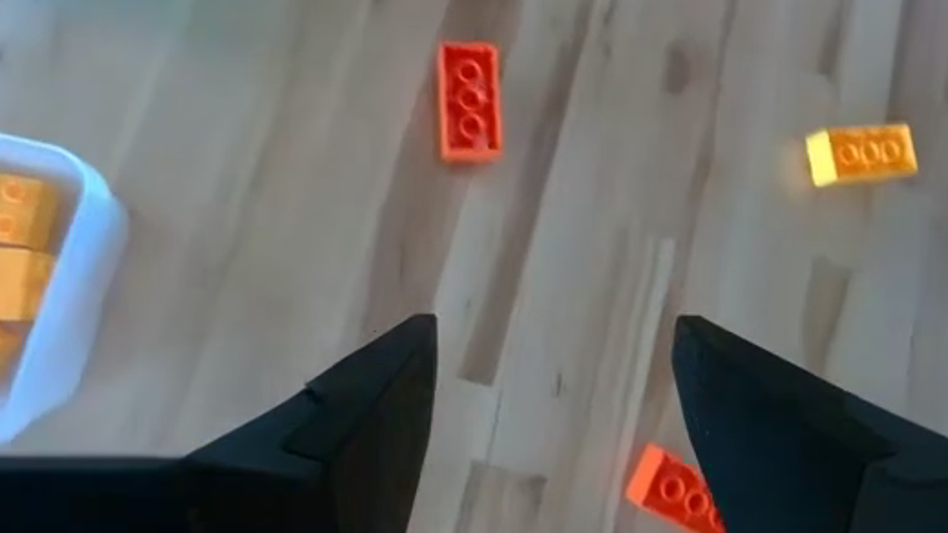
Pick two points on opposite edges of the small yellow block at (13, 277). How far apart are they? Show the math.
True span ≈ 3.2 cm
Opposite edges: (8, 319), (18, 249)
Span in pixels = √((18 − 8)² + (319 − 249)²) = 71 px
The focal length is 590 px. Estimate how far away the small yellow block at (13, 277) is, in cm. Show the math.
Distance = focal length × true span ÷ span in pixels = 590 × 3.2 ÷ 71 = 26.6 cm
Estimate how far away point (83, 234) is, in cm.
25.2
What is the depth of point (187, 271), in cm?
30.9
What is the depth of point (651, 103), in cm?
37.8
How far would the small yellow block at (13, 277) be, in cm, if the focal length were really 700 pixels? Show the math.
Distance = focal length × true span ÷ span in pixels = 700 × 3.2 ÷ 71 = 31.5 cm
